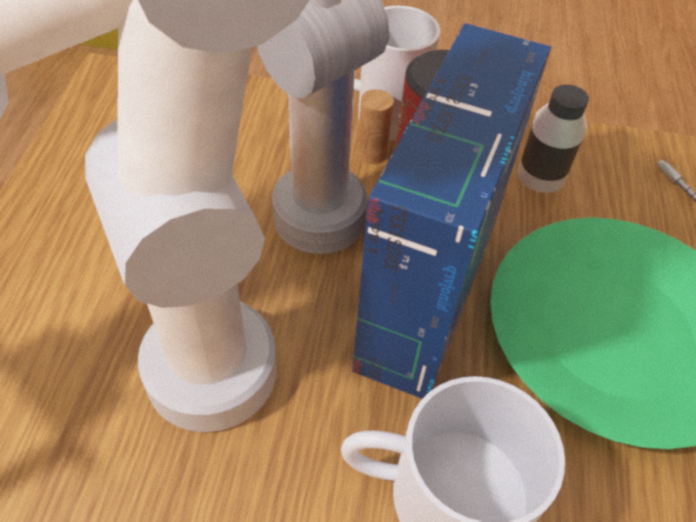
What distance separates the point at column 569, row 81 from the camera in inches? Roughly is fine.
approx. 82 inches
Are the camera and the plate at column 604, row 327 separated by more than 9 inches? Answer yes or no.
yes
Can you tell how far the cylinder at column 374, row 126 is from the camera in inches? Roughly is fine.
approx. 24 inches
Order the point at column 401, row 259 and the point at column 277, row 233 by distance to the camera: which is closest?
the point at column 401, row 259
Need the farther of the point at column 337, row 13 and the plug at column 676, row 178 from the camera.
the plug at column 676, row 178
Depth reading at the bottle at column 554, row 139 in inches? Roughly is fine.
approx. 23 inches
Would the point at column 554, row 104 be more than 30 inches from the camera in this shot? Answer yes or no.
no
